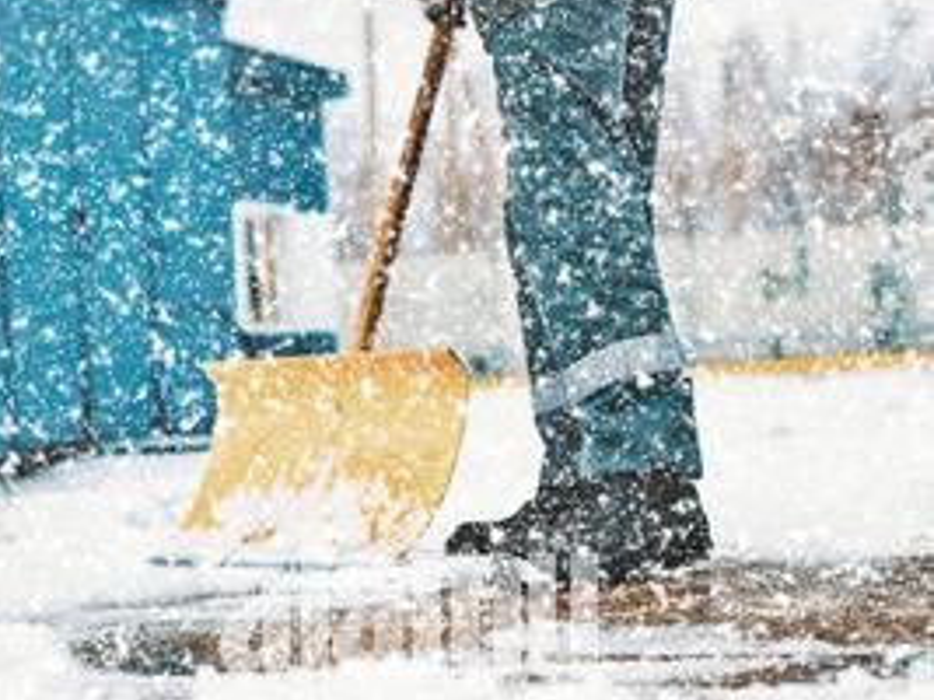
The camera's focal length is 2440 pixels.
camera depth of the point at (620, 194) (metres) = 3.00
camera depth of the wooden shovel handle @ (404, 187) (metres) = 3.43
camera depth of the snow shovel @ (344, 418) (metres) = 3.32
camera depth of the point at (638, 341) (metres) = 2.98
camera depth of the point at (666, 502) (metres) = 2.99
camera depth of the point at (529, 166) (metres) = 3.01
